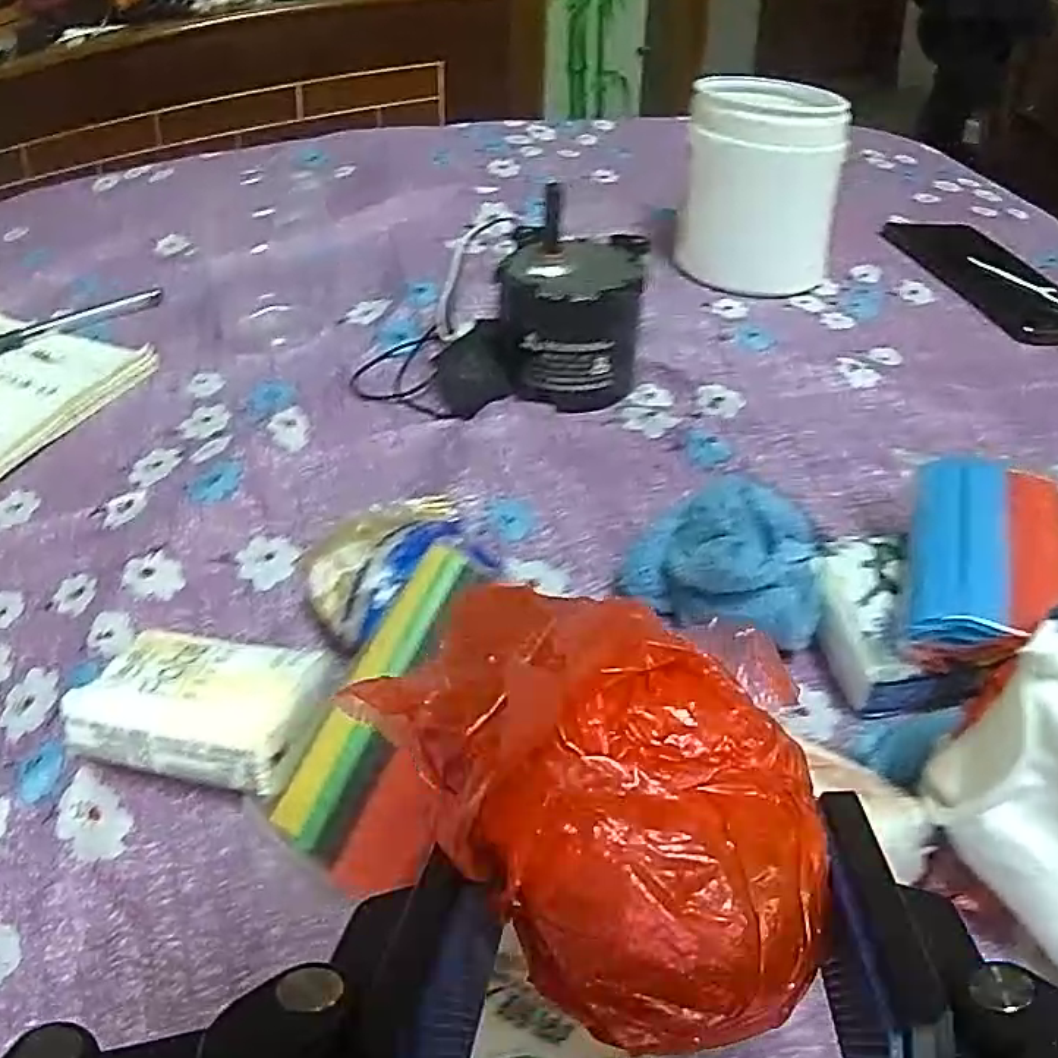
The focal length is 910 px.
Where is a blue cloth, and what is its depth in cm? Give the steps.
Pixel: (734, 551)
Opposite edges: (643, 535), (815, 577)
Apparent span = √((815 - 643)² + (577 - 535)²) = 177 px
Real span ≈ 5.2 cm
Depth = focal length × real span / apparent span = 910 × 5.2 / 177 = 26.7 cm
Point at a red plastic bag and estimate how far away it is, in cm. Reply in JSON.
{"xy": [627, 802], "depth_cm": 9.7}
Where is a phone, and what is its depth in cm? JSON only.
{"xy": [986, 273], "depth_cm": 51.0}
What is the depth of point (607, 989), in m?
0.092
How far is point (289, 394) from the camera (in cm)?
36.2
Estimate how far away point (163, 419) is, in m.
0.344
